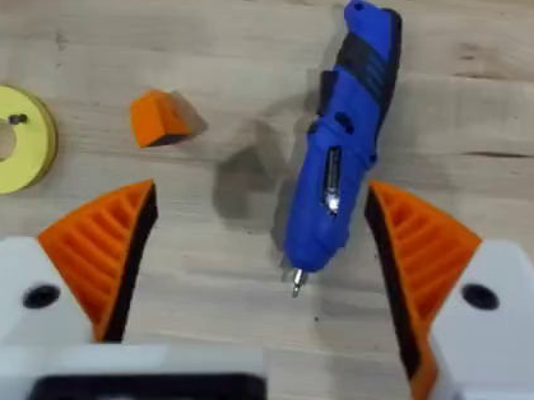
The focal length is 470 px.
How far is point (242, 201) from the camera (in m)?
0.39
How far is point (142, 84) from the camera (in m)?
0.39
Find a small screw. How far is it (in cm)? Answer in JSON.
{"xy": [17, 119], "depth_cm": 37.1}
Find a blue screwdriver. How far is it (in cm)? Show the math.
Position in the image: (360, 80)
Endpoints: (311, 271), (376, 6)
Apparent span = sqrt((376 - 311)^2 + (271 - 6)^2) = 273 px
Physical span ≈ 20.1 cm
Depth = focal length * physical span / apparent span = 470 * 20.1 / 273 = 34.6 cm
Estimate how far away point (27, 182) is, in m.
0.39
